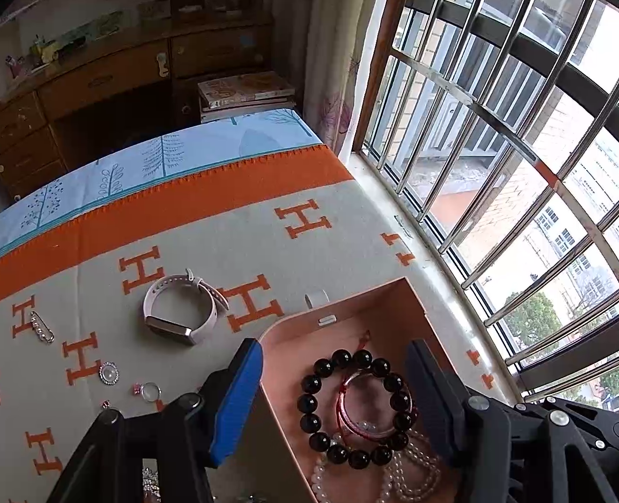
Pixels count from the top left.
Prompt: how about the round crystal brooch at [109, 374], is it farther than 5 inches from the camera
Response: yes

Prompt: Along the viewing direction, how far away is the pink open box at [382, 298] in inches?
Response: 9.2 inches

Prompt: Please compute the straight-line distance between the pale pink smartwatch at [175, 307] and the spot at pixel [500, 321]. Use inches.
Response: 27.9 inches

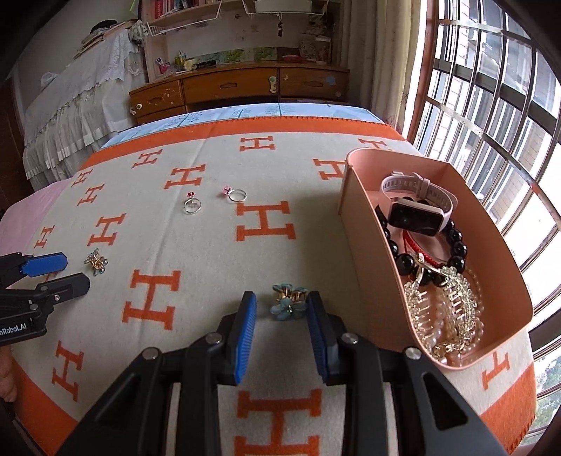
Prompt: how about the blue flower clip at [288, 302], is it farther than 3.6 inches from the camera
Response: yes

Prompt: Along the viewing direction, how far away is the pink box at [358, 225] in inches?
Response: 5.4 inches

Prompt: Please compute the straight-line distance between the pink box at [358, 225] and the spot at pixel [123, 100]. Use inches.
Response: 57.2 inches

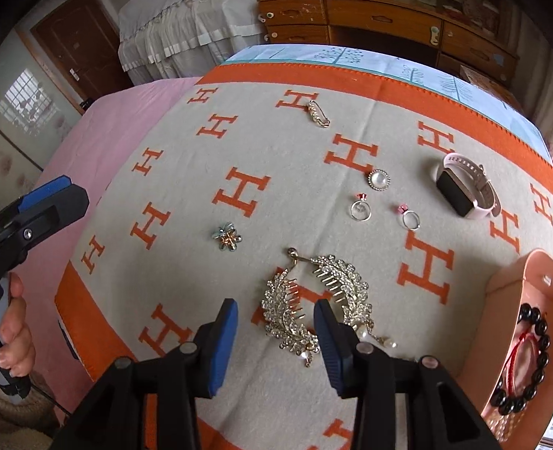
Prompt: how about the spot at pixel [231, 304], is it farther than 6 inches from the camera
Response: no

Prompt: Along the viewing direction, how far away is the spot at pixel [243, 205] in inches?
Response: 7.9 inches

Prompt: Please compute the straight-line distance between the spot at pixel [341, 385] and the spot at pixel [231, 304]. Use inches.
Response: 2.6 inches

